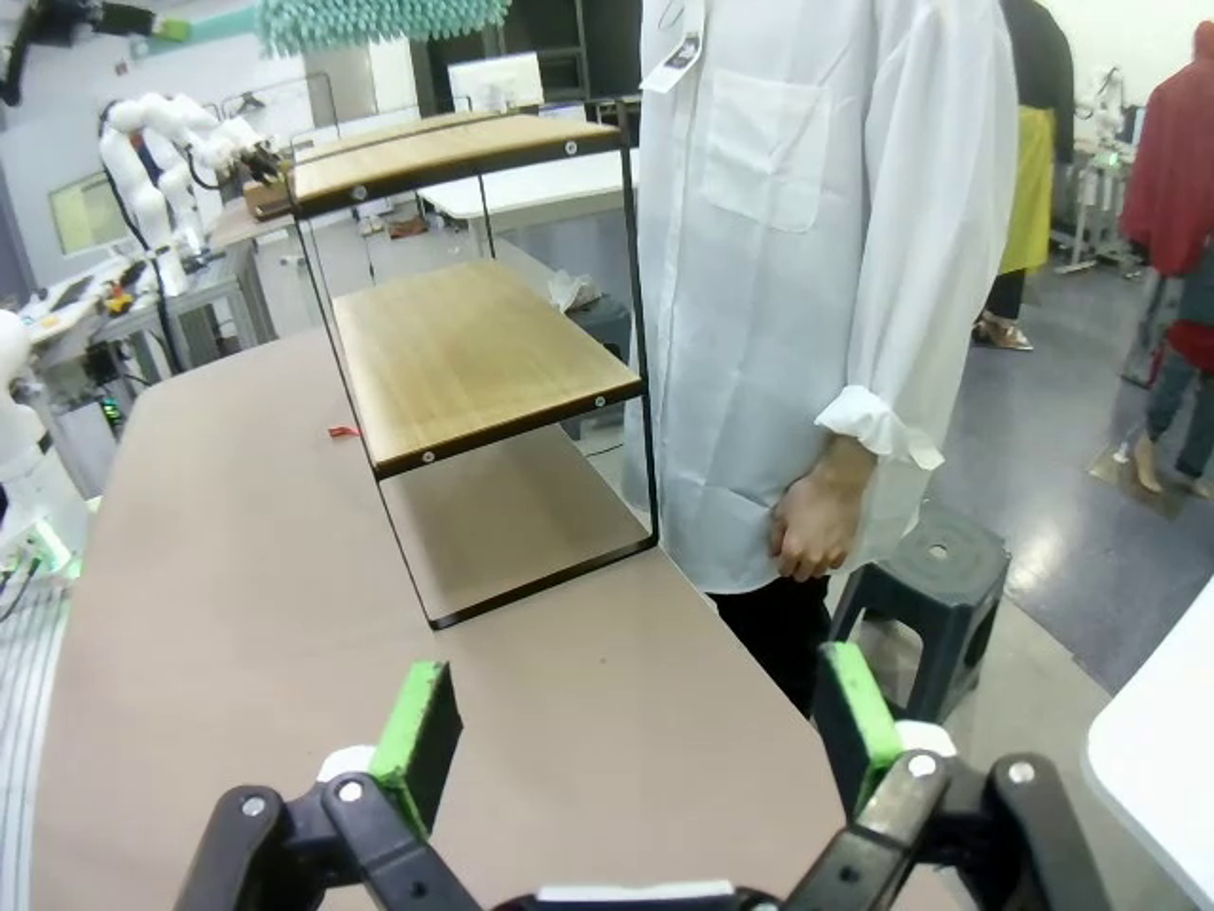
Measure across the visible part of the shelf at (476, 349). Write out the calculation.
True size ≈ 20.0 cm
Edges: (349, 391), (569, 319)
Size in the image = √((569 − 349)² + (391 − 319)²) = 231 px
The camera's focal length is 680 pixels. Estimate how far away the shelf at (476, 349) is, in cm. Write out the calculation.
Distance = focal length × true size / size in the image = 680 × 20.0 / 231 = 58.9 cm
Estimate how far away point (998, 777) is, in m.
0.084
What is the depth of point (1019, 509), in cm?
174.2
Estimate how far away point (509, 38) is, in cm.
592.2
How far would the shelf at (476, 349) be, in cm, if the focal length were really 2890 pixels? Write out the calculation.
Distance = focal length × true size / size in the image = 2890 × 20.0 / 231 = 250.2 cm
